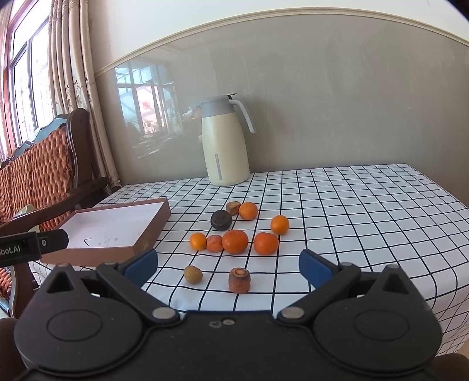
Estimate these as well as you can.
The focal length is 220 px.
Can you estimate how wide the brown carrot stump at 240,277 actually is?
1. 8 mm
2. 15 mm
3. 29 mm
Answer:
3
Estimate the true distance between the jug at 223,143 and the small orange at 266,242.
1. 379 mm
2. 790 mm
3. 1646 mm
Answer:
1
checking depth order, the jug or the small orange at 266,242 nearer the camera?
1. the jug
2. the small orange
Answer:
2
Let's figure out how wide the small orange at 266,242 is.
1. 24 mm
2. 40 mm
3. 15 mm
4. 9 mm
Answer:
2
